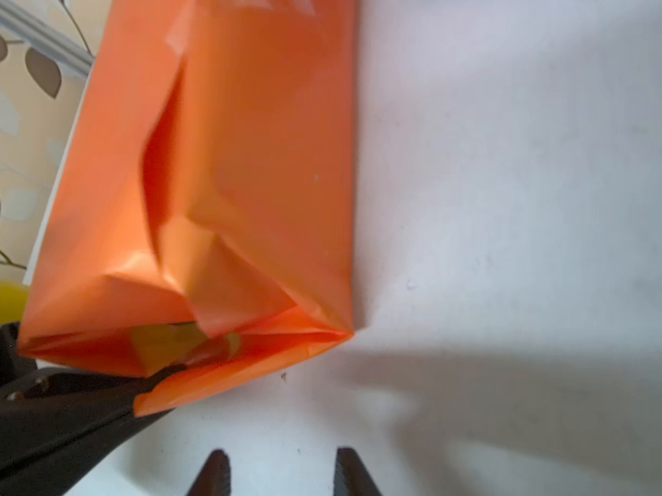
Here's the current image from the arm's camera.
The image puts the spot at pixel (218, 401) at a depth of 16.1 cm.
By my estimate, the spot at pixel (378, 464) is 11.0 cm from the camera.
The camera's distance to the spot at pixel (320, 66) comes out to 13.7 cm.
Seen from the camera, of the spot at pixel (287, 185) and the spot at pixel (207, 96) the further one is the spot at pixel (287, 185).
